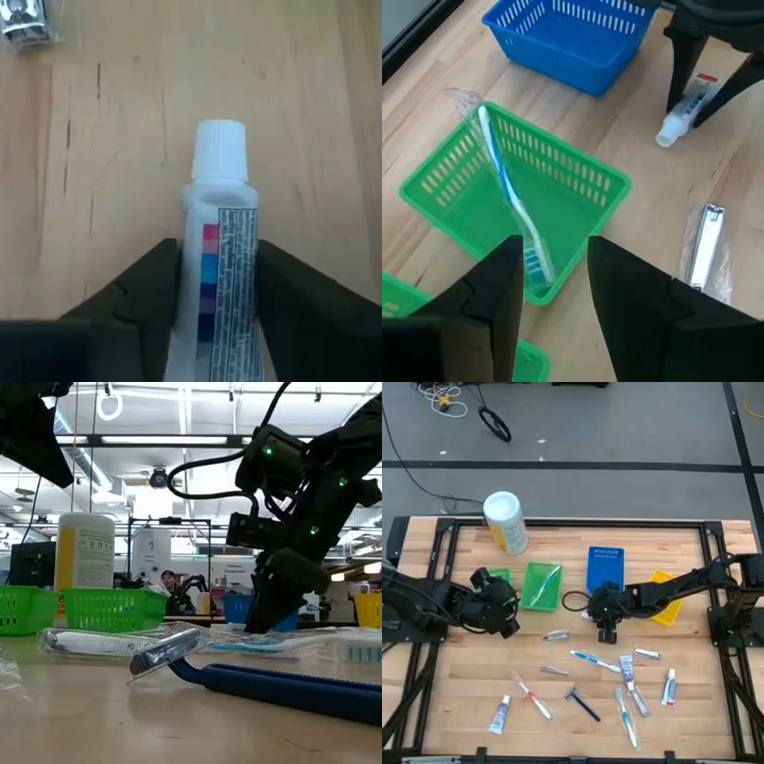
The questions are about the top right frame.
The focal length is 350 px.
From the end effector fingertips to the green bin near [608, 178] it is 16.1 cm.
Judging by eye, the blue-white toothbrush near [505, 186] is 28.2 cm from the camera.
The TCP must translate sideways to align with the blue-white toothbrush near [505, 186], by 2.7 cm to the left.
